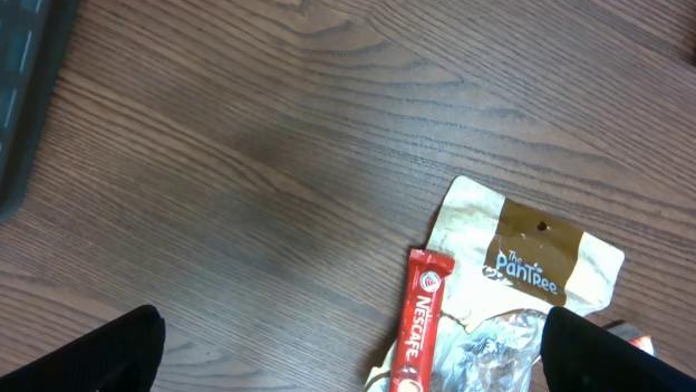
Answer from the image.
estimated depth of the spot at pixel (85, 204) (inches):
10.9
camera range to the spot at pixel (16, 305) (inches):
11.4
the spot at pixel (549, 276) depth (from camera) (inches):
10.9
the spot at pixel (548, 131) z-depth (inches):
11.0
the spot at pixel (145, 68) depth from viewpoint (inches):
10.4
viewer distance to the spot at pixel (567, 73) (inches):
10.7
